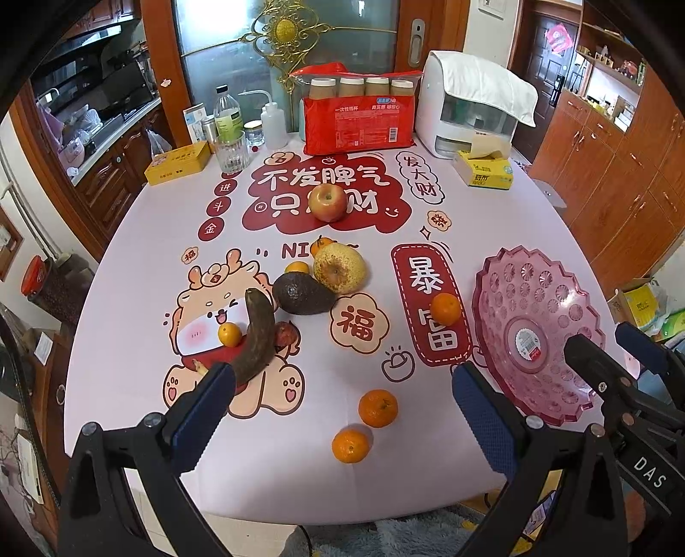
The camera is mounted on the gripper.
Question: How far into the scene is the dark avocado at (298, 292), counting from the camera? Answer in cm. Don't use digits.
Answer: thirty-three centimetres

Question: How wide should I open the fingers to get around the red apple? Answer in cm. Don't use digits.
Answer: seven centimetres

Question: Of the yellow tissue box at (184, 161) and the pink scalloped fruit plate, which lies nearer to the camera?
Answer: the pink scalloped fruit plate

